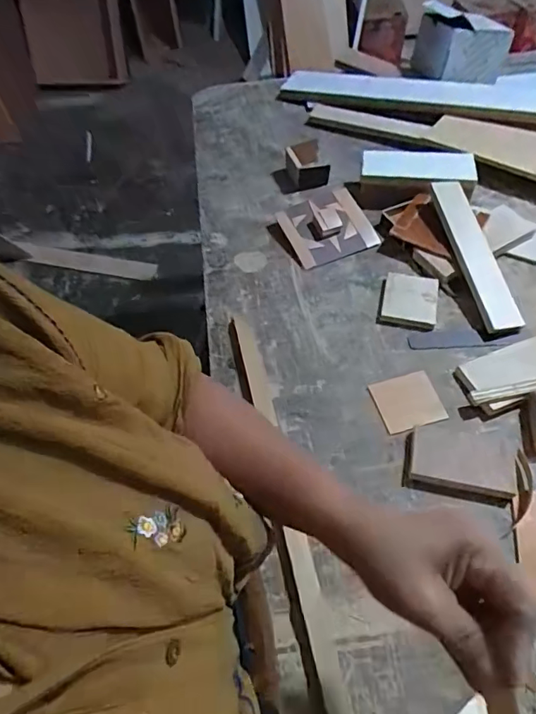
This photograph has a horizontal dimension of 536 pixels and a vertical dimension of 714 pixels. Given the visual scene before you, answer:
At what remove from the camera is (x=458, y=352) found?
0.611 metres

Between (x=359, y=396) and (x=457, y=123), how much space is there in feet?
1.795

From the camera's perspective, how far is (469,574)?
0.891 ft

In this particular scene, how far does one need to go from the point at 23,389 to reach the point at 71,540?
0.072 metres

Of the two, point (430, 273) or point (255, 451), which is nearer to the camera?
point (255, 451)

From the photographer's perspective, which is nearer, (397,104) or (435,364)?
(435,364)

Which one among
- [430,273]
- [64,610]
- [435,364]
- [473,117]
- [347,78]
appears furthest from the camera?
[347,78]

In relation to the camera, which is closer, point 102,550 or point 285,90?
point 102,550

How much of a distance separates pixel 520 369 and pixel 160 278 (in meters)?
1.517

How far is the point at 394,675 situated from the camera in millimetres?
433

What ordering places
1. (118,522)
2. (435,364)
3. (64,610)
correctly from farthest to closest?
(435,364) > (118,522) > (64,610)

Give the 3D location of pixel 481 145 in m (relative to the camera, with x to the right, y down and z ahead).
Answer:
(0.352, -0.349, 0.808)

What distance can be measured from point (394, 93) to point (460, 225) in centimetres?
32.8

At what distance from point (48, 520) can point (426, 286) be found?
0.563m

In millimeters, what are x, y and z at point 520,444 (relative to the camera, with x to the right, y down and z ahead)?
(279, 97, 543)

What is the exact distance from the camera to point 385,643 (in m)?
0.448

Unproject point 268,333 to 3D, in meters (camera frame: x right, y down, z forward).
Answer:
(0.001, -0.031, 0.649)

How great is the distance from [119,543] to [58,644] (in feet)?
0.153

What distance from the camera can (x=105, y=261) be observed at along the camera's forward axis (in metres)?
1.860

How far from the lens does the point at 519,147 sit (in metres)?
0.787

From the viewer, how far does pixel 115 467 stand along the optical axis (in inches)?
9.61

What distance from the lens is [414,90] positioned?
87.4 centimetres

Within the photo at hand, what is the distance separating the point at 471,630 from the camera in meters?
0.272
